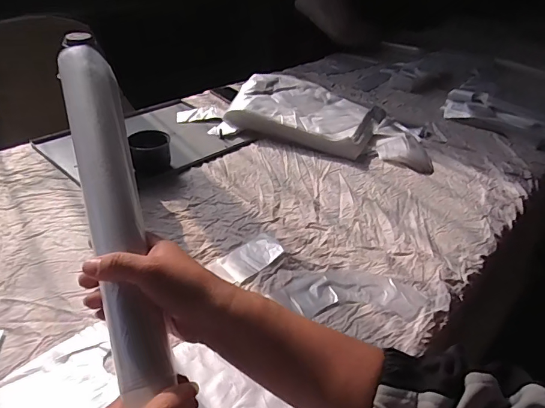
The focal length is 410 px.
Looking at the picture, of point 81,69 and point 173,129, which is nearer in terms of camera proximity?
point 81,69

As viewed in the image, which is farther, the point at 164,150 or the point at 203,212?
the point at 164,150

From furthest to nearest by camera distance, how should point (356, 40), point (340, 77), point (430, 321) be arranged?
point (356, 40)
point (340, 77)
point (430, 321)

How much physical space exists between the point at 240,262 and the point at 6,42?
3.899ft

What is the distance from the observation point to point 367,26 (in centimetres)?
188.7

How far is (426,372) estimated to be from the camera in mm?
281

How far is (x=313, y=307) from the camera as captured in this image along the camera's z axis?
0.603m

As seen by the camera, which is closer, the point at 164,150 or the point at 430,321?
the point at 430,321

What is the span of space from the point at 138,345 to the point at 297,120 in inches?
31.93

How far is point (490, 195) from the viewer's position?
871mm

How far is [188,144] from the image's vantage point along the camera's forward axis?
0.993 m

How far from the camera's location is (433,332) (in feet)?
1.920

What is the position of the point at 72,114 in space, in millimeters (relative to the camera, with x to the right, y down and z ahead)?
(-180, -80, 370)

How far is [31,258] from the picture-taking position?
65.6 centimetres

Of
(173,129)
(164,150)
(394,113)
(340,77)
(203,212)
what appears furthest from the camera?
(340,77)

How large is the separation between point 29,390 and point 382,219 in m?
0.608

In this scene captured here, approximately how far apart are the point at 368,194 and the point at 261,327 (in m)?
0.615

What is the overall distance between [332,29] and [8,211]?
1.626 meters

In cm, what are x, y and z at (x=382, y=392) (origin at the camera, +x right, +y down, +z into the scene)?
(7.3, 12.6, 27.4)

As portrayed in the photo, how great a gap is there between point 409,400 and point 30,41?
1.564 meters

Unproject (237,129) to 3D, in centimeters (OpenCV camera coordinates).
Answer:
(-9.1, -19.4, 106.5)

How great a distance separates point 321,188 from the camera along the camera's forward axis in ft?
2.852

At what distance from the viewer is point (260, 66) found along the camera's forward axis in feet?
6.987
